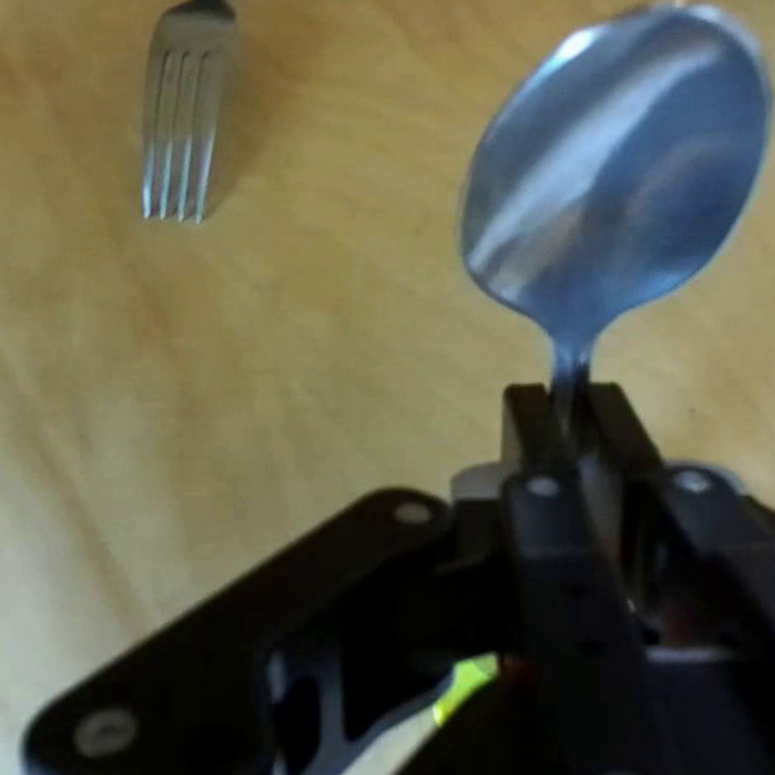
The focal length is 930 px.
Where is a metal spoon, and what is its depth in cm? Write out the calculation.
Location: (617, 156)
Opposite edges: (505, 305), (739, 22)
Size in the image = sqrt((739 - 505)^2 + (305 - 22)^2) = 367 px
True size: about 5.4 cm
Distance from the camera = focal length * true size / size in the image = 930 * 5.4 / 367 = 13.7 cm
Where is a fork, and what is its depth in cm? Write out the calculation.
Location: (187, 100)
Opposite edges: (153, 35), (234, 49)
Size in the image = sqrt((234 - 153)^2 + (49 - 35)^2) = 82 px
True size: about 2.8 cm
Distance from the camera = focal length * true size / size in the image = 930 * 2.8 / 82 = 31.8 cm
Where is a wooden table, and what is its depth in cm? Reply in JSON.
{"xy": [28, 378], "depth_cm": 30.4}
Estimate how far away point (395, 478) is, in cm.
27.8
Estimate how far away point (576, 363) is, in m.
0.158
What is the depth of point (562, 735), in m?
0.076
